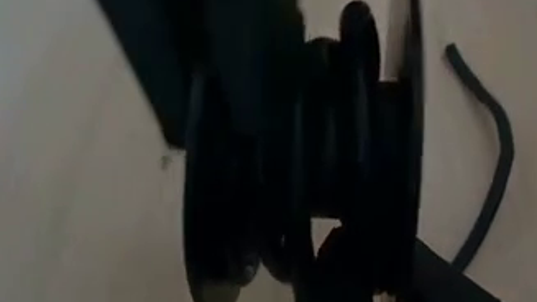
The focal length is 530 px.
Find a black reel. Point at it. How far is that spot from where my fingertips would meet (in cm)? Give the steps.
Where the fingertips would meet: pixel (388, 259), depth ≈ 11.0 cm
Black reel: pixel (332, 163), depth ≈ 9.1 cm
Forward = object depth − fingertip depth = 9.1 − 11.0 = -1.9 cm
Right of the fingertips ≈ -1.1 cm
Down from the fingertips ≈ -2.0 cm
Distance = √(forward² + right² + down²) = √((-1.9)² + (-1.1)² + (-2.0)²) = 3.0 cm
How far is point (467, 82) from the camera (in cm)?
20.4
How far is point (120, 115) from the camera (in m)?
0.196
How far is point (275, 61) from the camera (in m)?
0.088
